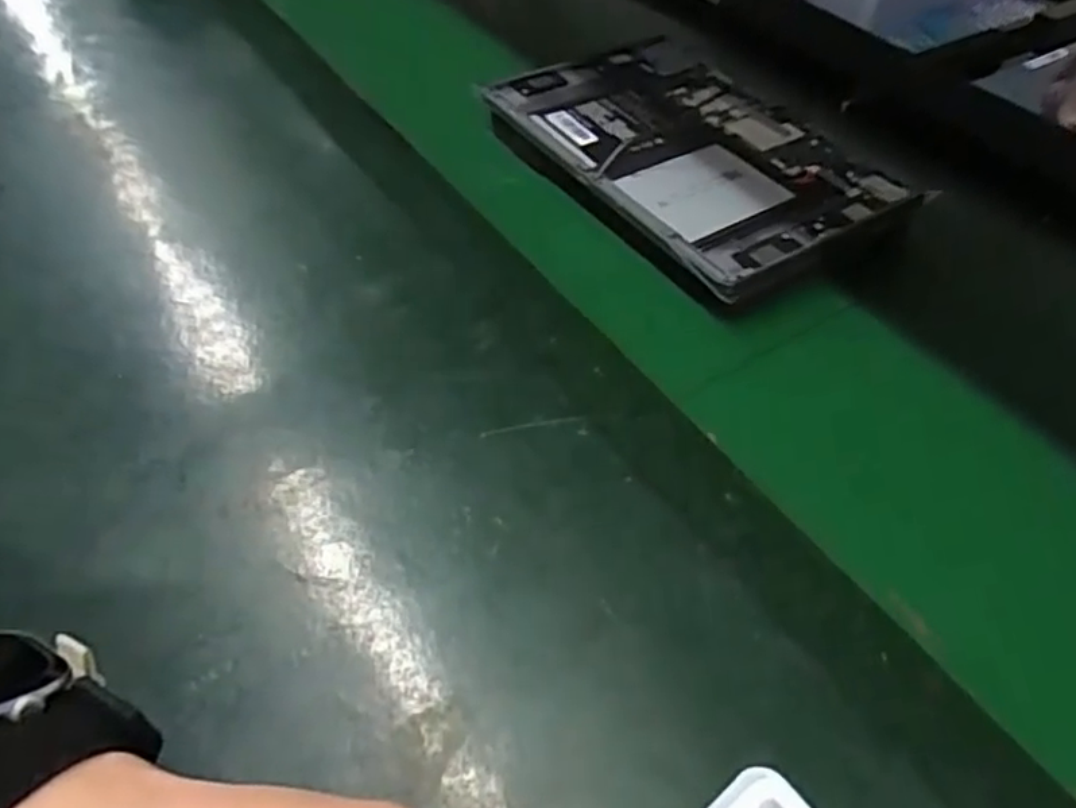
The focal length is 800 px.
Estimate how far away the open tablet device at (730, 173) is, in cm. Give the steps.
Endpoints: (484, 93), (922, 202)
True size: about 29.1 cm
Size in pixels = sqrt((922 - 484)^2 + (202 - 93)^2) = 451 px
Distance from the camera = focal length * true size / size in pixels = 800 * 29.1 / 451 = 51.6 cm
